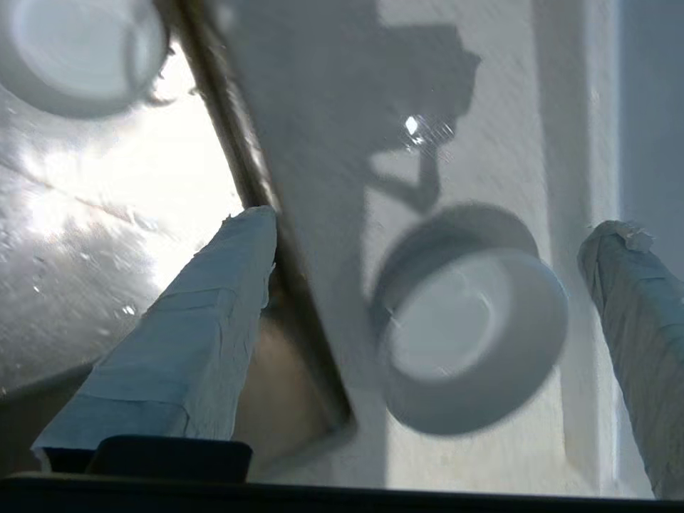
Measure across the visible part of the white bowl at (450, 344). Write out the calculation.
True size ≈ 12.6 cm
Edge pixels: (379, 357), (567, 325)
Apparent size = sqrt((567 - 379)^2 + (357 - 325)^2) = 191 px
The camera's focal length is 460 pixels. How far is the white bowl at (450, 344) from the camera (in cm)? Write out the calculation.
Distance from the camera = focal length * true size / apparent size = 460 * 12.6 / 191 = 30.3 cm
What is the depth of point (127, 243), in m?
0.411
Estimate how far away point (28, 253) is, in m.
0.393
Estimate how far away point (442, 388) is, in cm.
31.8
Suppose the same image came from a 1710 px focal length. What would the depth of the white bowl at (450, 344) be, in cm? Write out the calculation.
Distance from the camera = focal length * true size / apparent size = 1710 * 12.6 / 191 = 112.8 cm
